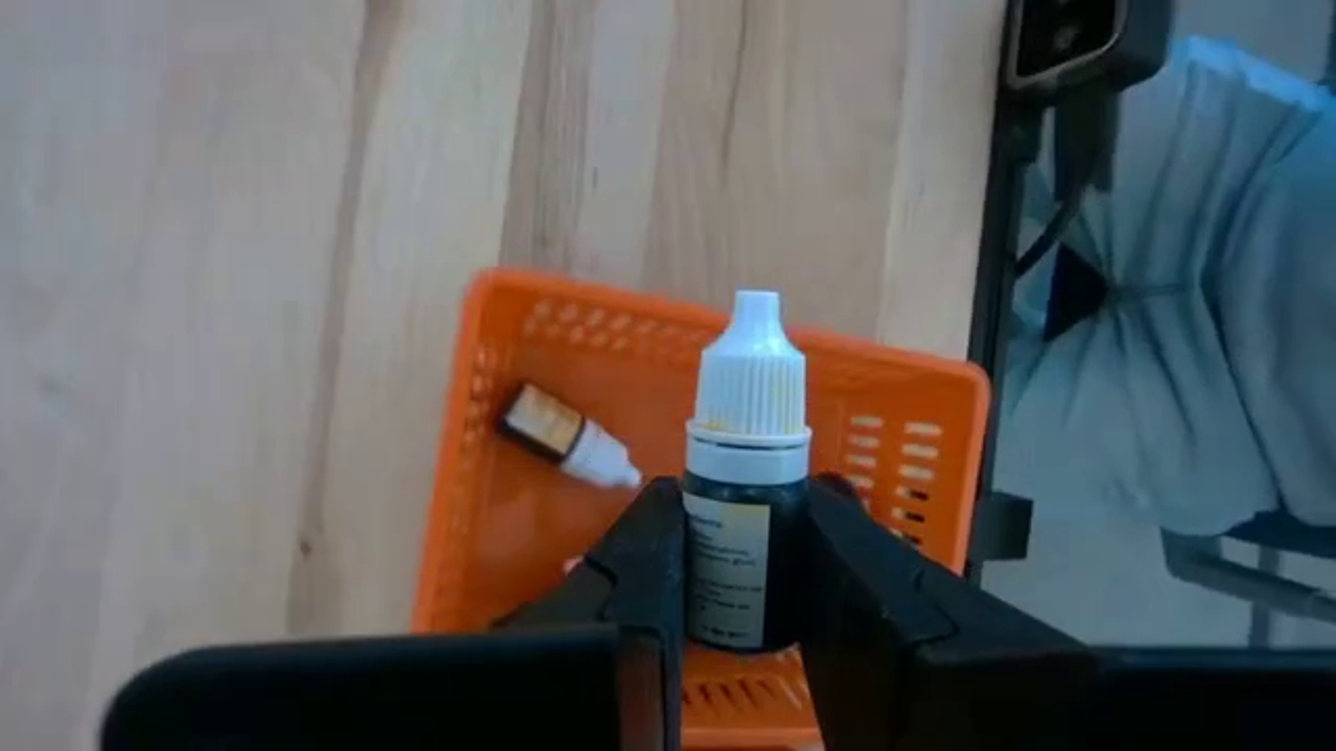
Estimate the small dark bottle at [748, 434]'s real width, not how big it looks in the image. 0.6 inches.
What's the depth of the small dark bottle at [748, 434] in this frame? 3.5 inches.
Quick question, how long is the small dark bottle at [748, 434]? 1.9 inches.
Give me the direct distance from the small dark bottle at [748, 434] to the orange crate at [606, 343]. 4.9 inches.
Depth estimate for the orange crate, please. 8.1 inches.
